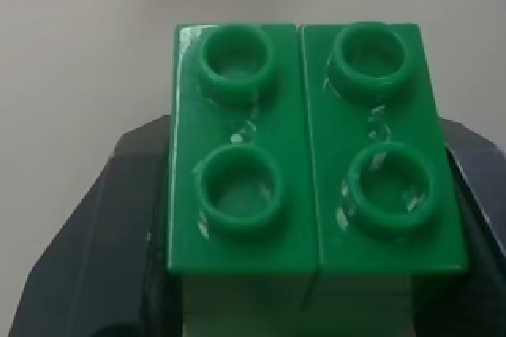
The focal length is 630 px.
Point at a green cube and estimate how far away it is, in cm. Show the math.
Location: (241, 242)
Edges: (169, 177), (309, 177)
Span in the image = 309 − 169 = 140 px
Physical span ≈ 1.6 cm
Depth = focal length × physical span / span in the image = 630 × 1.6 / 140 = 7.2 cm
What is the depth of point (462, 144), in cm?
7.7
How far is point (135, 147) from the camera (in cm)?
7.9
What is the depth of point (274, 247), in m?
0.066
